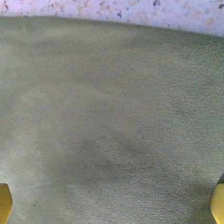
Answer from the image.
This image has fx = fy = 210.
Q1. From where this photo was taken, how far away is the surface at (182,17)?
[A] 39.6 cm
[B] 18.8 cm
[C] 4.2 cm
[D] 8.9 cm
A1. D

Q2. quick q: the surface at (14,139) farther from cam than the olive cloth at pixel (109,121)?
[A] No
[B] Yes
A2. B

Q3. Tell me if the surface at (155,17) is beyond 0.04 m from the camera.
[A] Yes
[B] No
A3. A

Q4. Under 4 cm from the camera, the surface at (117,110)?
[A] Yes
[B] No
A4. B

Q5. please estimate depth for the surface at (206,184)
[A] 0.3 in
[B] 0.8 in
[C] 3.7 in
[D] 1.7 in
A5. C

